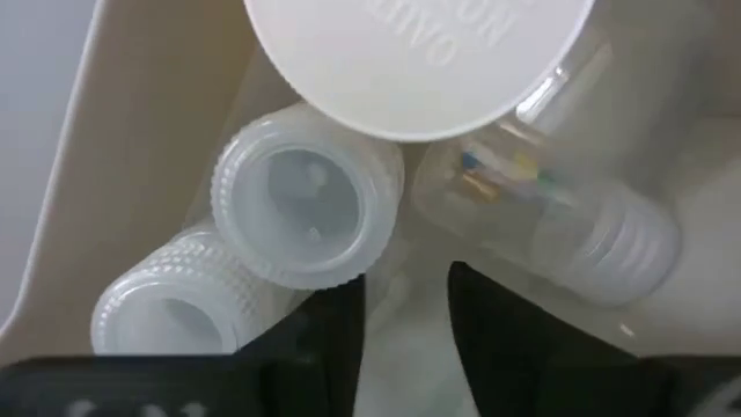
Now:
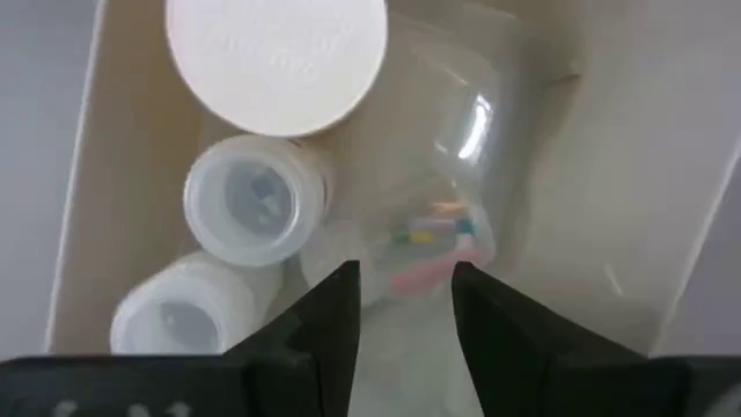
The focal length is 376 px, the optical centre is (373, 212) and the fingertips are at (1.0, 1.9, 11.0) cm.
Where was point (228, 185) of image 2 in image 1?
[275, 173]
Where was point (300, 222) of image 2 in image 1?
[369, 240]
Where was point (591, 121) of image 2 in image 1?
out of view
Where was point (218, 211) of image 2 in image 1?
[253, 207]
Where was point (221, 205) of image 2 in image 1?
[259, 201]
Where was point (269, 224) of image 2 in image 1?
[317, 234]
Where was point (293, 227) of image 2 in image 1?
[359, 243]
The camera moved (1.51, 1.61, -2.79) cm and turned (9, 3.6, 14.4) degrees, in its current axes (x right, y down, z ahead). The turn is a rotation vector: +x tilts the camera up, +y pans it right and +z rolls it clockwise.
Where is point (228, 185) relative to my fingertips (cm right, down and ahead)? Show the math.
Same point in image 1: (275, 173)
Lens distortion: small
With the camera's turn undone = (275, 173) rotated by (-9, -3.6, -14.4) degrees = (250, 261)
Shift in y = 261 - 185 = 76 px
Pixels from centre = 261 - 212 = 49 px
Depth = (focal length * move down - pixels from centre * move ahead) / shift = (376 * 1.61 - 49 * (-2.79)) / 76 = (605.36 - (-136.71)) / 76 = 742.07 / 76 = 9.8 cm
Right of the camera = (x - centre x) * depth / focal length = (228 - 373) * 9.8 / 376 = -3.8 cm
Down from the camera = (y - centre y) * depth / focal length = (185 - 212) * 9.8 / 376 = -0.7 cm
From the fingertips = (right, down, depth) - fingertips = (-3.8, -0.7, 9.8) - (1.0, 1.9, 11.0) = (-4.8, -2.6, -1.2) cm
Is that point where the fingertips would close? no
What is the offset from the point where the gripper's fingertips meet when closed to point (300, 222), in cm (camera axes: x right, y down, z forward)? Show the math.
Same point in image 1: (369, 240)
Lens distortion: small
With the camera's turn undone = (369, 240) rotated by (-9, -3.6, -14.4) degrees = (360, 303)
Shift in y = 303 - 222 = 81 px
Pixels from centre = 303 - 212 = 91 px
Depth = (focal length * move down - pixels from centre * move ahead) / shift = (376 * 1.61 - 91 * (-2.79)) / 81 = (605.36 - (-253.89)) / 81 = 859.25 / 81 = 10.6 cm
Right of the camera = (x - centre x) * depth / focal length = (300 - 373) * 10.6 / 376 = -2.1 cm
Down from the camera = (y - centre y) * depth / focal length = (222 - 212) * 10.6 / 376 = 0.3 cm
From the fingertips = (right, down, depth) - fingertips = (-2.1, 0.3, 10.6) - (1.0, 1.9, 11.0) = (-3.1, -1.6, -0.4) cm
Is that point where the fingertips would close? maybe
